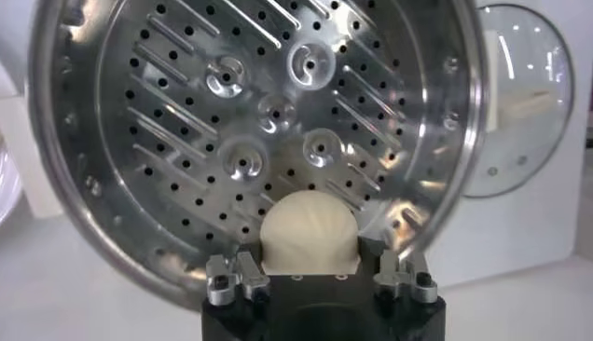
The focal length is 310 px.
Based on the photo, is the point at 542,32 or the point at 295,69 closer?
the point at 295,69

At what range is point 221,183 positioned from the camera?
0.909 ft

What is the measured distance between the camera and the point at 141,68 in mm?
244

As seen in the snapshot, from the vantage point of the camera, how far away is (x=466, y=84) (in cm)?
23.5

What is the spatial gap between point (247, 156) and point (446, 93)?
179 mm

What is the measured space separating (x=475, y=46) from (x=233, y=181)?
0.719 feet

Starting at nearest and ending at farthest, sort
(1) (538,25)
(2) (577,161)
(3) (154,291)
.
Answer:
(3) (154,291), (1) (538,25), (2) (577,161)

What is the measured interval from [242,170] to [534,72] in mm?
476

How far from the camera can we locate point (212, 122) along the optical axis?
26.3cm

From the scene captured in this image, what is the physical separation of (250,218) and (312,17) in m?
0.185

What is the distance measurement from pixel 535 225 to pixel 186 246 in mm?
583

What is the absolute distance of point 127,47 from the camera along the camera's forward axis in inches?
9.38

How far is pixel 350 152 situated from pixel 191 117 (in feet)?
0.474

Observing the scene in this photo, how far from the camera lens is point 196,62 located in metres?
0.250

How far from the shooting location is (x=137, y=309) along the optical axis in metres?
0.431

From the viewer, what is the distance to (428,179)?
26.9cm

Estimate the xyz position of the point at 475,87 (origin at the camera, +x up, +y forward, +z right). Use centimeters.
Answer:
(6.2, 22.8, 13.4)

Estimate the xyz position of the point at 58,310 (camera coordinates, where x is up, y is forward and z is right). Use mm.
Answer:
(-190, 411, -324)

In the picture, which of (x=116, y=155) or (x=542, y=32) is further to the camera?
(x=542, y=32)

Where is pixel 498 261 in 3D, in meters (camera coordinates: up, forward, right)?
(-0.161, 0.535, 0.358)

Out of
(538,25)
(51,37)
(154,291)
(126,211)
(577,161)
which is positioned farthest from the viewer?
(577,161)

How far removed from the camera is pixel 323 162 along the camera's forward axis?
28.7cm

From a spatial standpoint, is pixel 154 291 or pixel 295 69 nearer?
pixel 154 291
